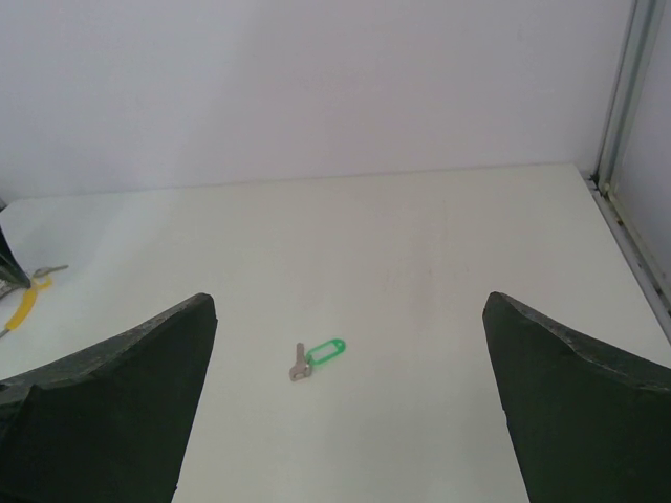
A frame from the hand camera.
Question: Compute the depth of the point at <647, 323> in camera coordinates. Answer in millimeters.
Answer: about 471 mm

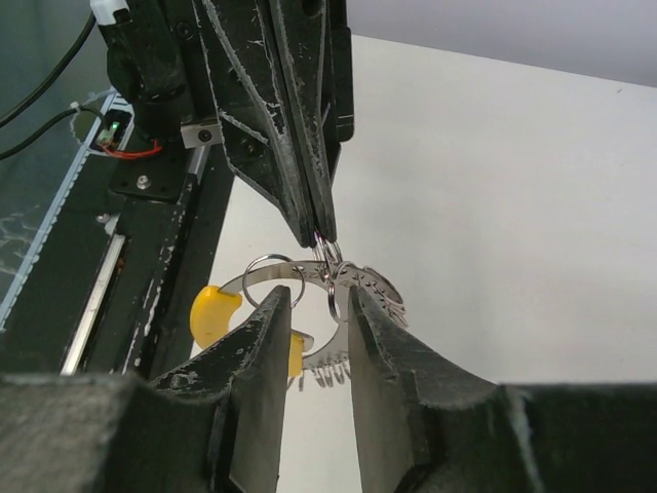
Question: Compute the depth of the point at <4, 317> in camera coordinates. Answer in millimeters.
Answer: about 369 mm

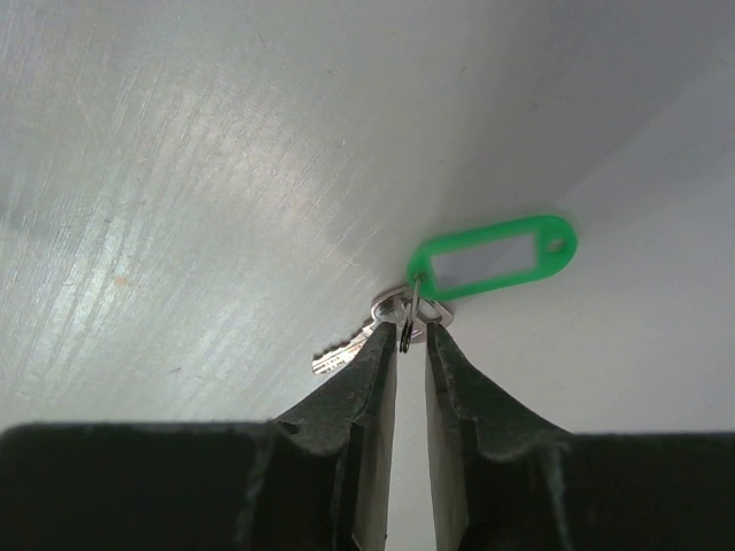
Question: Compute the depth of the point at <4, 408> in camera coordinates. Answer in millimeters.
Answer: about 188 mm

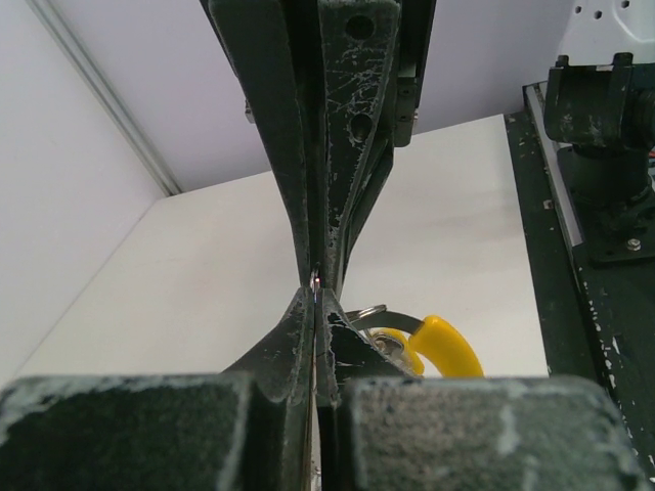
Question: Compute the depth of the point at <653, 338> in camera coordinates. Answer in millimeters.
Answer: about 329 mm

